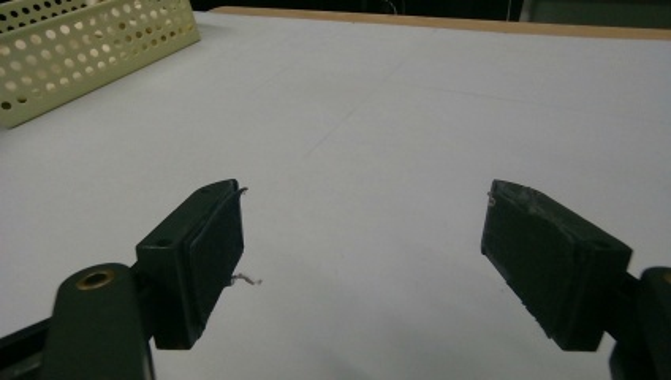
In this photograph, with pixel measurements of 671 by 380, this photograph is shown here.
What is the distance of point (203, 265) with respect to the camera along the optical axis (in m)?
0.074

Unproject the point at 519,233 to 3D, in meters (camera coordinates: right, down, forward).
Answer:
(0.044, 0.010, 0.081)

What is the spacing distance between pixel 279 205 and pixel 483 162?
0.142 metres

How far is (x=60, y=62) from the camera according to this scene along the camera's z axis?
0.374 metres

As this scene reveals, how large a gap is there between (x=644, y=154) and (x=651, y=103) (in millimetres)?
70

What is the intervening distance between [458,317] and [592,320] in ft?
0.331

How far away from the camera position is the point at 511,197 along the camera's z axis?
0.085 m

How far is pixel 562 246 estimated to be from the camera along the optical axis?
0.068 m

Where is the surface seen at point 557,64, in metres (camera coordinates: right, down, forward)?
(0.211, -0.119, 0.324)

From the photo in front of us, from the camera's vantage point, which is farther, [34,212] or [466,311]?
[34,212]

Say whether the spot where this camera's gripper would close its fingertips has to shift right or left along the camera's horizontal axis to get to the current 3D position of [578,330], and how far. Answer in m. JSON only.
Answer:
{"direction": "right", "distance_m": 0.039}

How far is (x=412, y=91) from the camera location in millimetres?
319

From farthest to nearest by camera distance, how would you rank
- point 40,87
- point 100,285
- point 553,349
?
1. point 40,87
2. point 553,349
3. point 100,285

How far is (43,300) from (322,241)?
16.3 cm

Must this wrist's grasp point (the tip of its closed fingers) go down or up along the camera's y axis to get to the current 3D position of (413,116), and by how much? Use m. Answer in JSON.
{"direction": "up", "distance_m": 0.068}

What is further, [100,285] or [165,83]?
[165,83]

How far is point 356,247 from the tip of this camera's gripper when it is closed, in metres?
0.089

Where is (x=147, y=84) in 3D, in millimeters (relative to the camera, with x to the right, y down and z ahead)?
(-219, -123, 401)

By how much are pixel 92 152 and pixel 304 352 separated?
270 millimetres

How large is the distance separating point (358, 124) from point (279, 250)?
0.446 feet

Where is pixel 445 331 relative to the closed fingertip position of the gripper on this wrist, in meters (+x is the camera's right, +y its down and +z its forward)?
(0.042, 0.058, 0.045)

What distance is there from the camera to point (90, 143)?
0.318 metres

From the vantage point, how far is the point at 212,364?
0.159m

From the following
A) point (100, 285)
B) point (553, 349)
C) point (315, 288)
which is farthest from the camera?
point (315, 288)

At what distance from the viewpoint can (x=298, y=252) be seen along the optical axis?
0.654 ft

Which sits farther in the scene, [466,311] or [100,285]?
[466,311]

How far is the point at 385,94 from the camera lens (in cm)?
32.0
